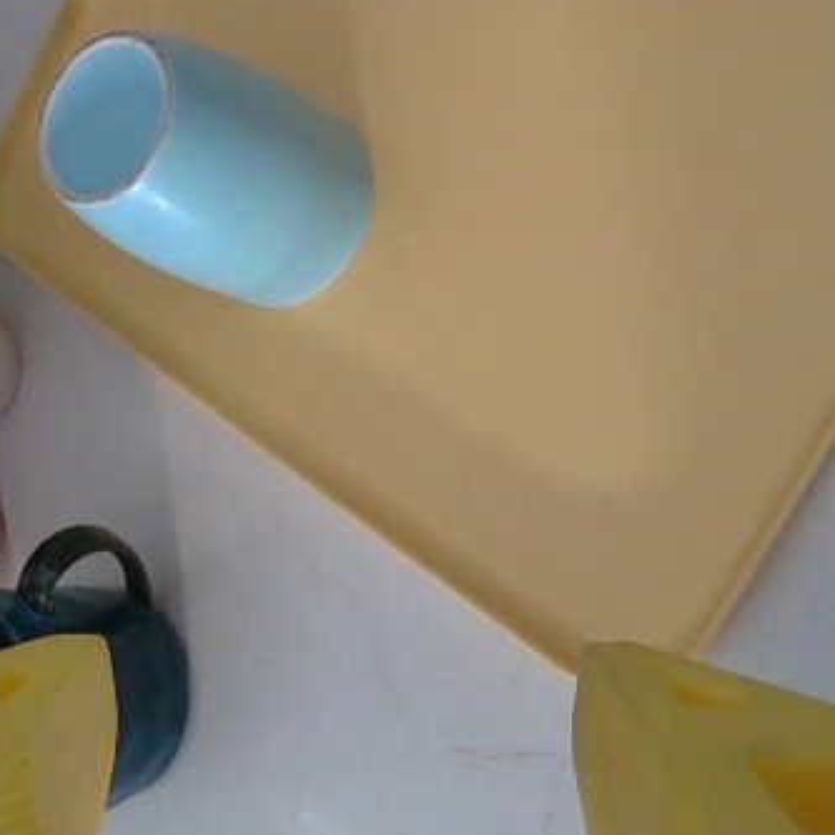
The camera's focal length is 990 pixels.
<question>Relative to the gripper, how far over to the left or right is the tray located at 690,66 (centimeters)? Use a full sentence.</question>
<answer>In the left-right direction, the tray located at 690,66 is displaced from the claw by 11.3 centimeters right.</answer>
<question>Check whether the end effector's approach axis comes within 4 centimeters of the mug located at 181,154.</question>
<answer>No.</answer>
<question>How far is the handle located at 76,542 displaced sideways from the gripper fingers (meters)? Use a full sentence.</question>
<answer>The lateral move that lines the hand up with the handle located at 76,542 is 0.090 meters left.</answer>
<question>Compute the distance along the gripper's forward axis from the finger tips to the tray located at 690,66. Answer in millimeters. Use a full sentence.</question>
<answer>Along the tool axis, the tray located at 690,66 sits beyond the tool tip by 256 millimeters.</answer>
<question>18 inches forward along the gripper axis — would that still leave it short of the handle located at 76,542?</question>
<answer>No.</answer>
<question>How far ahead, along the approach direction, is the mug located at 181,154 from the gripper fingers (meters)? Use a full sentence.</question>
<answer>Ignoring sideways offset, the mug located at 181,154 is ahead of the fingertips along the gripper's axis by 0.226 meters.</answer>
